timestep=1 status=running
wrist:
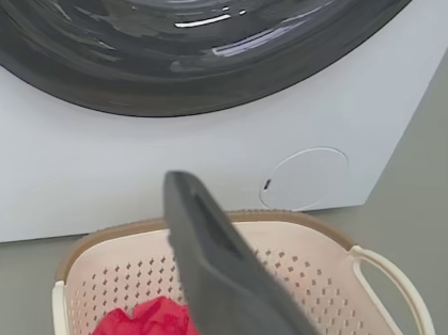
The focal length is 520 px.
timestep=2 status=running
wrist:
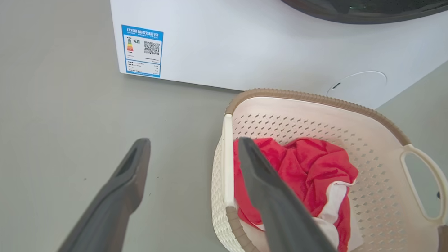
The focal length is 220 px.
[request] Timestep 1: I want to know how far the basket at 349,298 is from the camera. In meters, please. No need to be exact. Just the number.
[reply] 0.58
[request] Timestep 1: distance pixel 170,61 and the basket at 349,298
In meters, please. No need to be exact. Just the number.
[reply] 0.30
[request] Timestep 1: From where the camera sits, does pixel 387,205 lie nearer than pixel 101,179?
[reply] No.
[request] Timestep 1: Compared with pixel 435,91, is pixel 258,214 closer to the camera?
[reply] Yes.
